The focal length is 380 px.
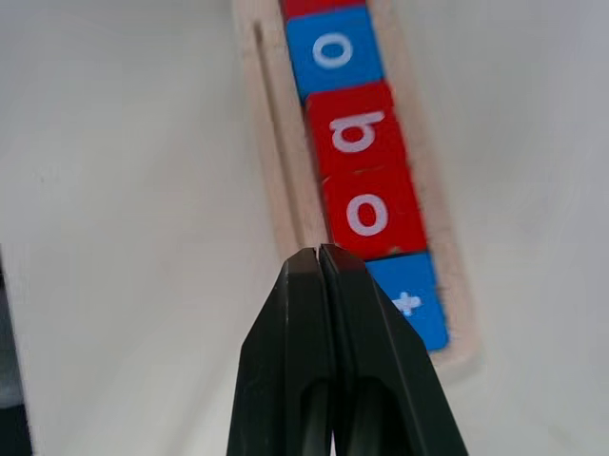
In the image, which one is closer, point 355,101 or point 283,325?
point 283,325

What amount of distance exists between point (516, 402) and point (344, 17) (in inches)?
5.71

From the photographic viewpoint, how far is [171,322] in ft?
0.473

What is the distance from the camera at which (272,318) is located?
6.8 cm

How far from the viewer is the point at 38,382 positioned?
14.5 centimetres

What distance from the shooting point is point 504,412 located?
126 mm

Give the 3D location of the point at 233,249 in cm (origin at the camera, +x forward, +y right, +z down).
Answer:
(14.3, -2.5, 0.8)

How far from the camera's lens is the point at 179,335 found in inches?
5.60

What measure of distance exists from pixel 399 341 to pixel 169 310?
107 mm

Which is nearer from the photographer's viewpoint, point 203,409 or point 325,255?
point 325,255

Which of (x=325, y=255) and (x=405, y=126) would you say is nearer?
(x=325, y=255)

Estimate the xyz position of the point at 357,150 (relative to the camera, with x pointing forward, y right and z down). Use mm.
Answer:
(124, 19, -26)

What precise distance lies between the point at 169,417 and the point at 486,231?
0.135 m

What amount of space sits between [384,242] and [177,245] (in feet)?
0.259

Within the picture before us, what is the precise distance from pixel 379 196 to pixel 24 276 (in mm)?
144

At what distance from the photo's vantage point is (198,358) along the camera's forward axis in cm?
13.9

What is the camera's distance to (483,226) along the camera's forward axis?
0.436 feet

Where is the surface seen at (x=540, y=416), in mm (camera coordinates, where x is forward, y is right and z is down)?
(126, 82, 64)

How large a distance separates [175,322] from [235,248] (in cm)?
3.7

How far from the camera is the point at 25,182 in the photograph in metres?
0.157

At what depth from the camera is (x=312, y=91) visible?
0.127 metres
